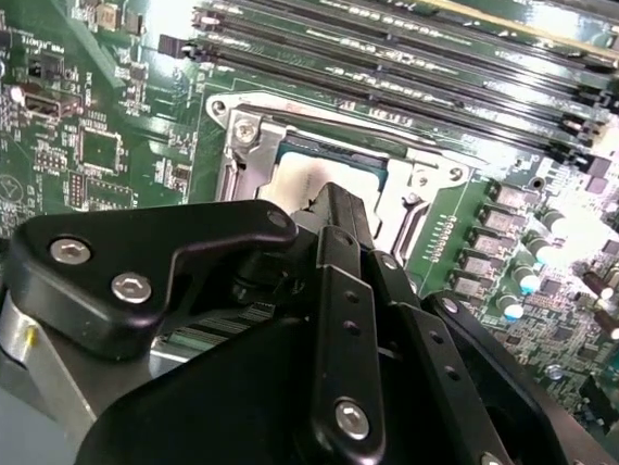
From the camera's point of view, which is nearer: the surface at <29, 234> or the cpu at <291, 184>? the surface at <29, 234>
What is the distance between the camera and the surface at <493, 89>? 6.0 inches
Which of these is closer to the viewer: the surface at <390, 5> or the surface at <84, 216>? the surface at <84, 216>
